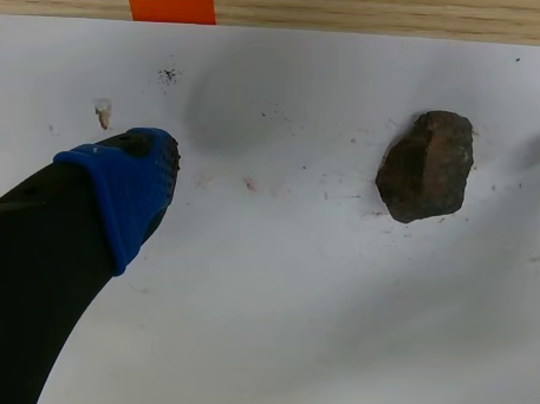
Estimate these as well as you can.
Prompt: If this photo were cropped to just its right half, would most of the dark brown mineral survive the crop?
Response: yes

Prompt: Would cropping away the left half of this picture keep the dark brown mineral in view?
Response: yes

